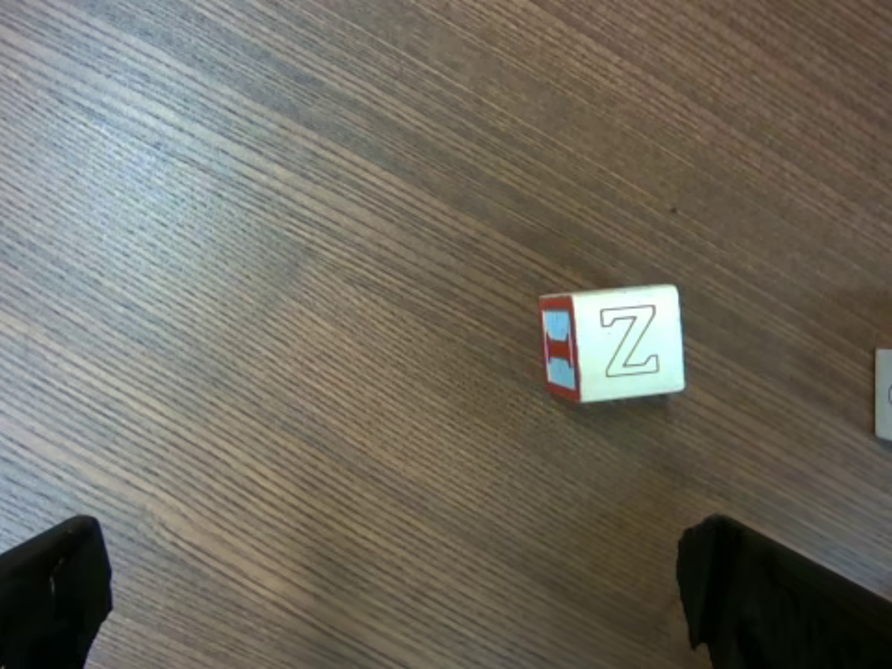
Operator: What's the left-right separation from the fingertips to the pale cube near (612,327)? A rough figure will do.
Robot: 0.06 m right.
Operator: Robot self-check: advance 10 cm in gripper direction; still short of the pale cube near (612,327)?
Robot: No.
